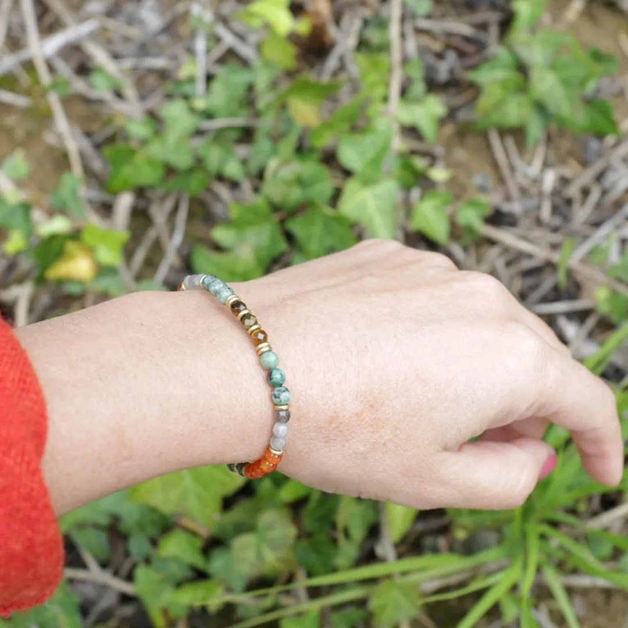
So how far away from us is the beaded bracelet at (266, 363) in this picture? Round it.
About 29 centimeters.
